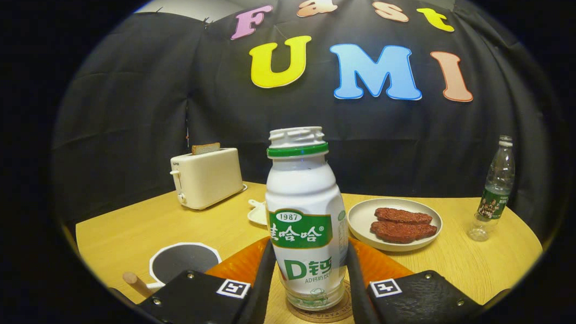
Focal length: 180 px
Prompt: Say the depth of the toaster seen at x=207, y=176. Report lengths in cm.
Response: 50.4 centimeters

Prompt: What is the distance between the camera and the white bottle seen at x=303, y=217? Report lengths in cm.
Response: 9.6 centimeters

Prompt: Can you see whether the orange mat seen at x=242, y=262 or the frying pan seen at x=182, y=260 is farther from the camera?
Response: the frying pan

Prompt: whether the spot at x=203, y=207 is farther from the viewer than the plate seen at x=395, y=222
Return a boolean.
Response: true

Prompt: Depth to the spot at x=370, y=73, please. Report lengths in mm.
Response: 580 millimeters

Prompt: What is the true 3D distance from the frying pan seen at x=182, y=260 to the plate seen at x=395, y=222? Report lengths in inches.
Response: 13.6 inches

